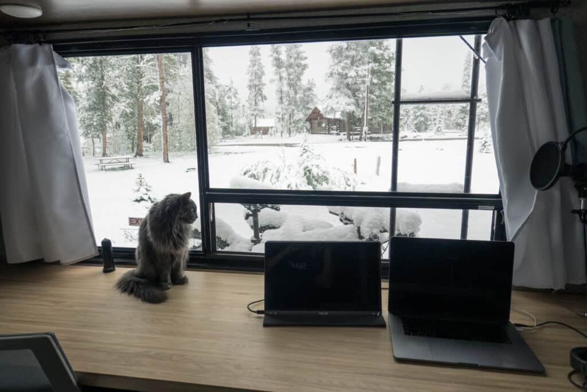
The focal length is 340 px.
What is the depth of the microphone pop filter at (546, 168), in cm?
121.7
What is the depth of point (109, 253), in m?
1.833
